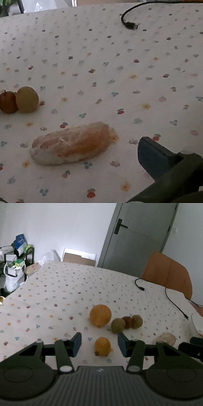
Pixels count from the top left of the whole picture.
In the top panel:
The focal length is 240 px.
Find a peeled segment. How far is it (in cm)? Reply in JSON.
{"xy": [74, 143], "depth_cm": 18.3}
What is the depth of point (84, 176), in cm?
17.7
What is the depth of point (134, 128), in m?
0.203
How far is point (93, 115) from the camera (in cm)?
22.8
